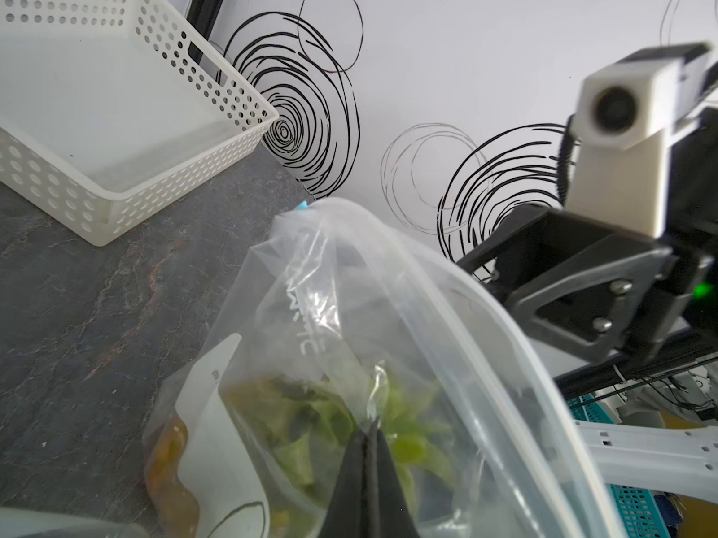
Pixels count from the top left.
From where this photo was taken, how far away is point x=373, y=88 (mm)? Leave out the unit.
536
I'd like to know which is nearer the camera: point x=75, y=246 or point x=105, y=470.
point x=105, y=470
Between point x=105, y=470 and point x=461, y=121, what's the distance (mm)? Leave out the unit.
599
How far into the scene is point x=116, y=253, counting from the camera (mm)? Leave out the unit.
309
